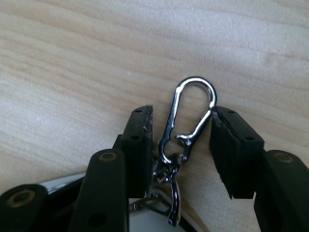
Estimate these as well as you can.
<question>From the camera's point of view, which is nearer: the spot at (270, 202) or the spot at (241, 91)?
(1) the spot at (241, 91)
(2) the spot at (270, 202)</question>
<answer>2</answer>
<question>the depth at the spot at (188, 133)?
(1) 11.0 cm
(2) 7.6 cm</question>
<answer>1</answer>
<question>how far away is the spot at (132, 102) from the camera in this shot
(1) 22.5 cm
(2) 10.9 cm
(3) 46.2 cm
(4) 5.3 cm</question>
<answer>2</answer>
